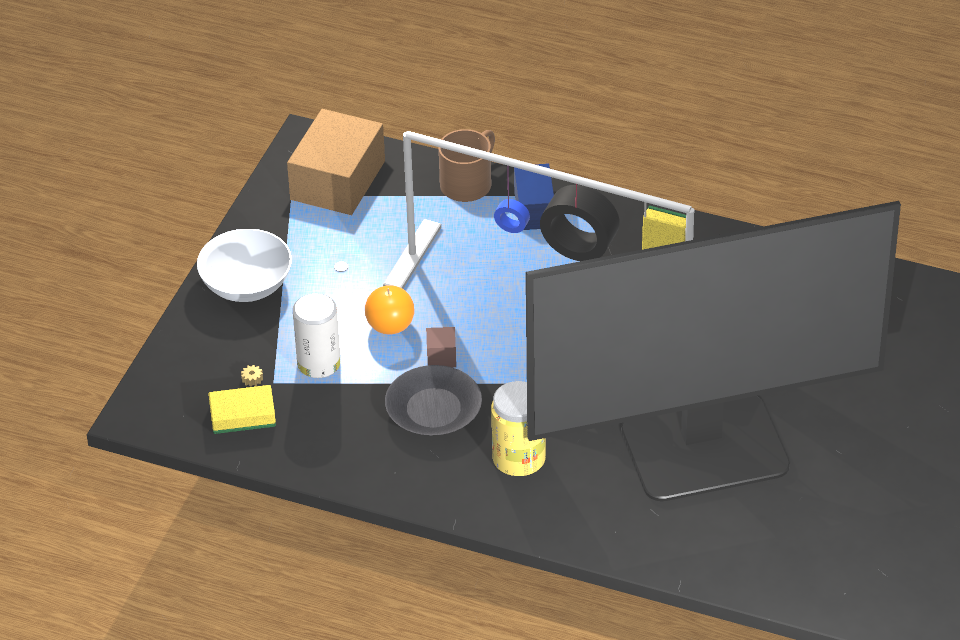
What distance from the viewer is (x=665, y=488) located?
4.450m

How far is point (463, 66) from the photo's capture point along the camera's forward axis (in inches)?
241.63

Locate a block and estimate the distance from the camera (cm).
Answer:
(533, 193), 483.5 cm

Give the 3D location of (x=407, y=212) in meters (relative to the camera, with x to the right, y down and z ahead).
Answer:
(-0.112, -0.166, 4.742)

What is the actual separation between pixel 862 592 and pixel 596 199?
0.734 metres

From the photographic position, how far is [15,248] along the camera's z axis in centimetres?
578.6

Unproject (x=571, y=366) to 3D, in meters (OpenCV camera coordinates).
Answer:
(0.129, 0.065, 4.315)

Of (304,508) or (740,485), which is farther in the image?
(304,508)

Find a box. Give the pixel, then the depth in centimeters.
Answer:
(336, 161), 485.7 centimeters

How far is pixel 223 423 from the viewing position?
4543mm

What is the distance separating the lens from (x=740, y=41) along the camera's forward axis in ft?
20.263

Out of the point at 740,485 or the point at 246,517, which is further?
the point at 246,517

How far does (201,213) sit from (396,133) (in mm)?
430

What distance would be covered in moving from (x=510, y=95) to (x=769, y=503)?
1.817m

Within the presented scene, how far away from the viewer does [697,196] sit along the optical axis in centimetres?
585.2

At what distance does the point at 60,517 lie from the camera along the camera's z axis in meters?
5.303

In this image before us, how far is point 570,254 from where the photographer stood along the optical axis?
466.8 centimetres

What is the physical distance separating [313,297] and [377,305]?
0.383 feet

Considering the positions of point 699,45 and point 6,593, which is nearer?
point 6,593
